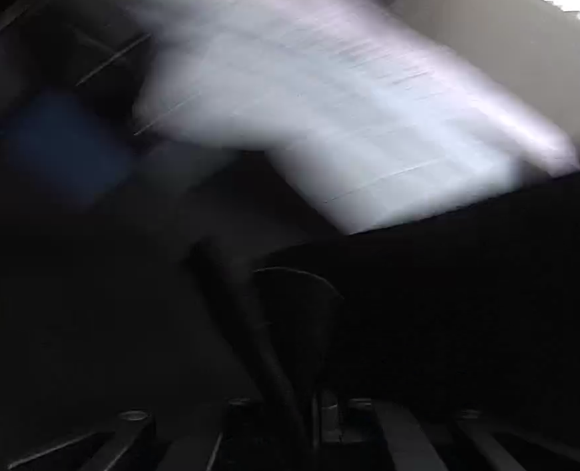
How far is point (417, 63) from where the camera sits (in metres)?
1.08

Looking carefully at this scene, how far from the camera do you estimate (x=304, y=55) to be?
27.62 inches

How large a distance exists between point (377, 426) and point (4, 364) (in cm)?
14.7

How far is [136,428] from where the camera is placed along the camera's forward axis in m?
0.08

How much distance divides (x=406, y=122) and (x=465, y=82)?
2.357ft

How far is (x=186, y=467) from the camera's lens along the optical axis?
0.07 meters

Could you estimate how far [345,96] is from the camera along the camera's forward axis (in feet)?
1.98

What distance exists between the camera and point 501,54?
2.11 m

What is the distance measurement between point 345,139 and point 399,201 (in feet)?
0.33

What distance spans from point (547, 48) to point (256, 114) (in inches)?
83.86

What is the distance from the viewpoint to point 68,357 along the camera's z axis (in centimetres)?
17.3

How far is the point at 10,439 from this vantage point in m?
0.14

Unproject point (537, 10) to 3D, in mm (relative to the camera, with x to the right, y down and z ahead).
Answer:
(1146, -1073, 1973)

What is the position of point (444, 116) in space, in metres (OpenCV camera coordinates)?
(0.240, -0.187, 0.742)

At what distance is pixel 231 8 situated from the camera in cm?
80.6

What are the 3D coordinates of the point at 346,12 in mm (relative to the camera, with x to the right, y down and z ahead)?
(162, -657, 1364)
